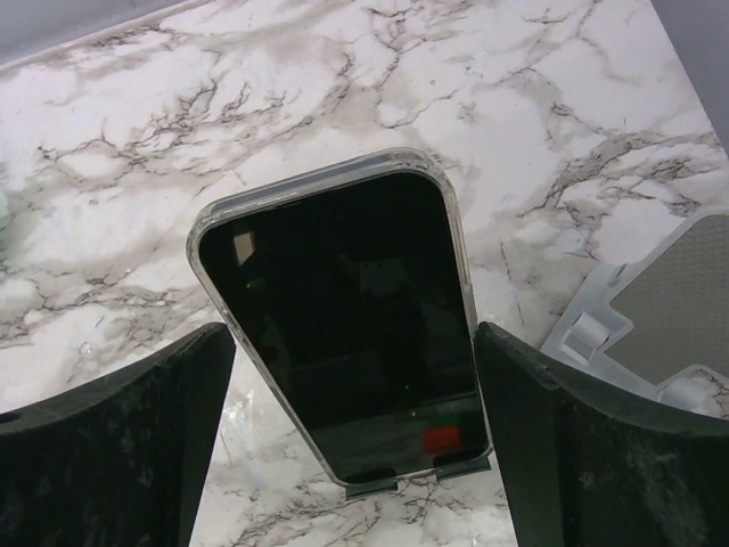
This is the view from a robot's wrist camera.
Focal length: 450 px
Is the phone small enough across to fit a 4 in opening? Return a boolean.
True
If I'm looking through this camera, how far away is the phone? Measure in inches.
~4.9 in
